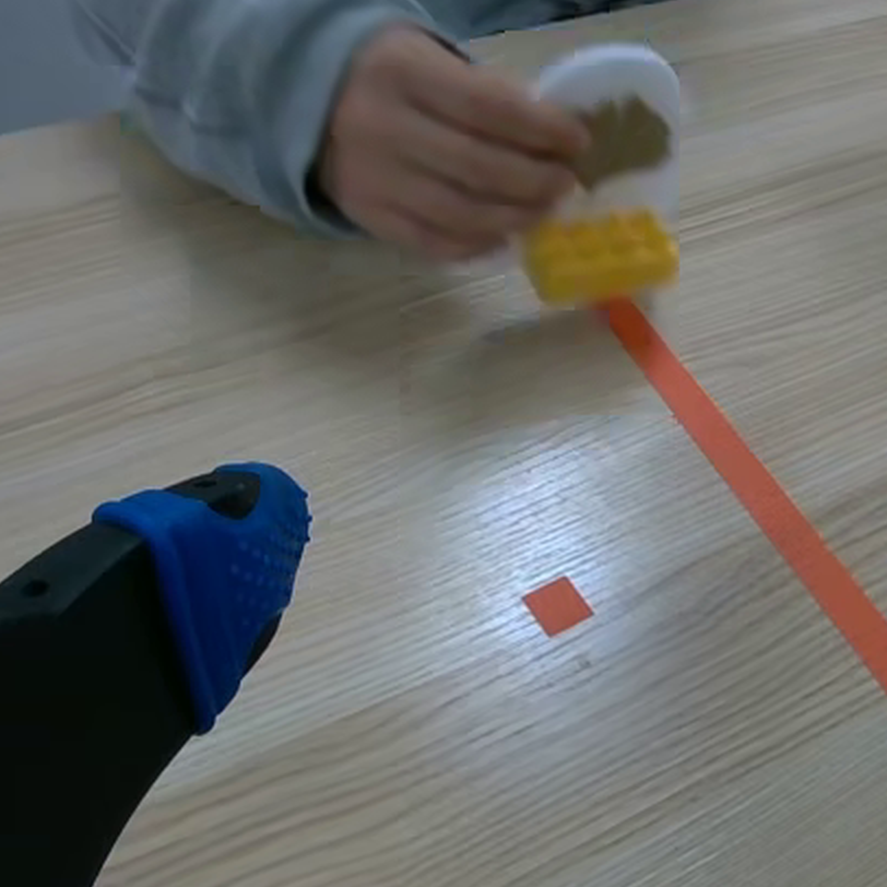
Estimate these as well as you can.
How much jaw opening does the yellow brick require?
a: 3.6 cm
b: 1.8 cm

a

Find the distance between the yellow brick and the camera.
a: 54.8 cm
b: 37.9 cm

b

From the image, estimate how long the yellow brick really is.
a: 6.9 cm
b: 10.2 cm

a

